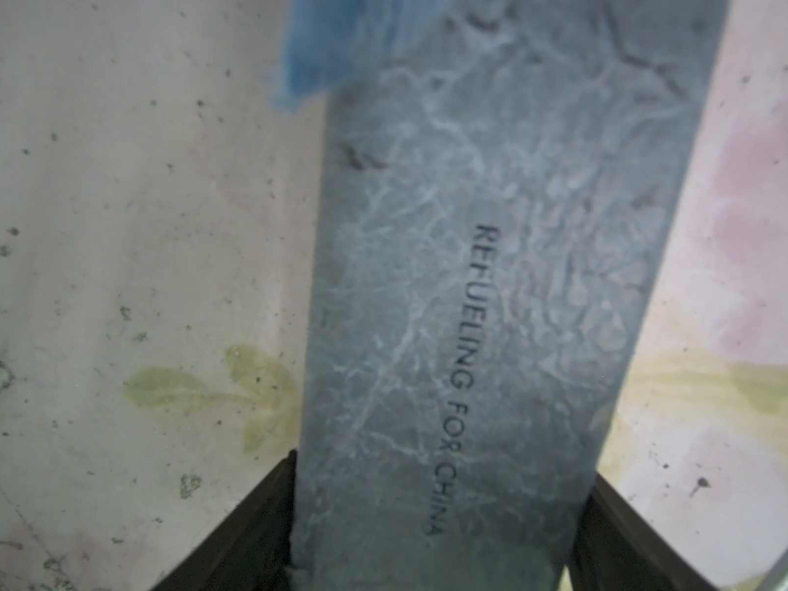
Relative to the camera, the slate case at 475,307 sits at a depth of 6.5 centimetres.
Relative to the jaws, the side-to-side position of the slate case at 475,307 is 0.9 centimetres right.
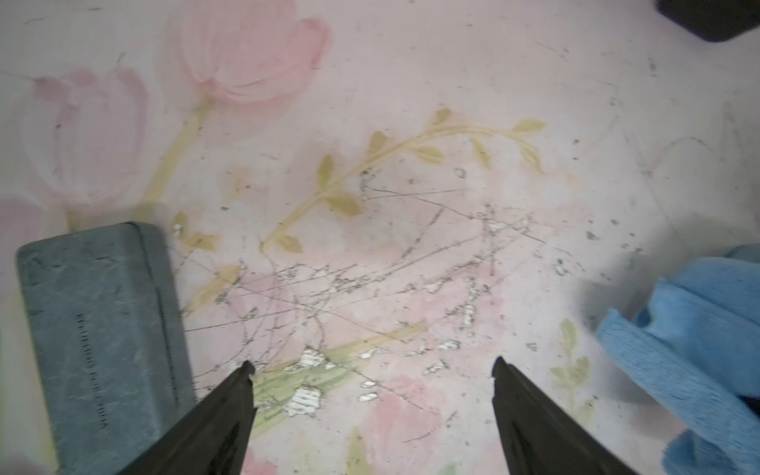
Relative to the camera, the grey-green hard case at 103,349 sits at a depth of 15.9 centimetres.
Relative to the jaws, the side-to-side position of the grey-green hard case at 103,349 is 16.3 centimetres left.
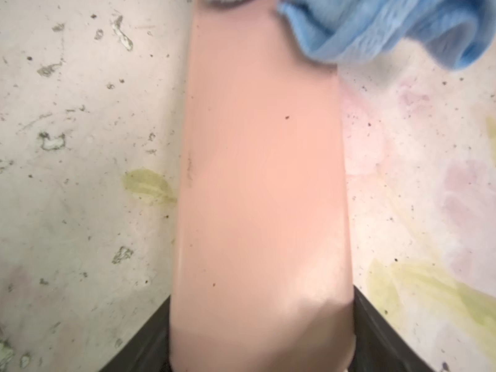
Relative to the camera, the pink eyeglass case at 259,176 sits at a depth of 8.8 centimetres.
Relative to the jaws, the side-to-side position of the blue microfibre cloth at 387,28 is 4.7 centimetres right.
